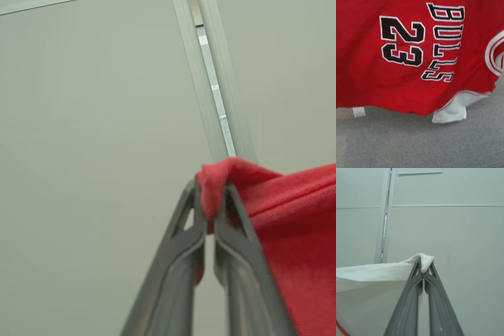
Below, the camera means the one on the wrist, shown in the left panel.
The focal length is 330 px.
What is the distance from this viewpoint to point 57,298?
611 mm

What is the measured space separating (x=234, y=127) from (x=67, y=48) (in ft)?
1.219

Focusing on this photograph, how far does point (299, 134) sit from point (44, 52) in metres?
0.541

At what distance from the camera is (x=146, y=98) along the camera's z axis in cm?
65.1

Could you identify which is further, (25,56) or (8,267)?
(25,56)

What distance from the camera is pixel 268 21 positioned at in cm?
66.8

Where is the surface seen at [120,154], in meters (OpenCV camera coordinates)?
(-0.091, -0.027, 0.640)

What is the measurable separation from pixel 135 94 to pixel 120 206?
224mm

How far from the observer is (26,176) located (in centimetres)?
64.1

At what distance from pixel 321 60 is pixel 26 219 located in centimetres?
67.0

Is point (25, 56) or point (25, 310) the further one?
point (25, 56)

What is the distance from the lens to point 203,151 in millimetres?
638

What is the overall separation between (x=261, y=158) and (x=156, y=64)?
0.283m

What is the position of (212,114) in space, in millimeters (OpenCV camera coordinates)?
(92, -108, 646)

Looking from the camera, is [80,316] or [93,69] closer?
[80,316]

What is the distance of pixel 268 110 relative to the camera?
25.41 inches

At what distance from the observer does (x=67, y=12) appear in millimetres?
679

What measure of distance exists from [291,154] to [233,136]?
0.124 meters

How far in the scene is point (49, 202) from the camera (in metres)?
0.633

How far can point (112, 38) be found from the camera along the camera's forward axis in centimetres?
66.9

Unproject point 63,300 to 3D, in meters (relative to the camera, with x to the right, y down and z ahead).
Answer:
(-0.192, 0.244, 0.611)
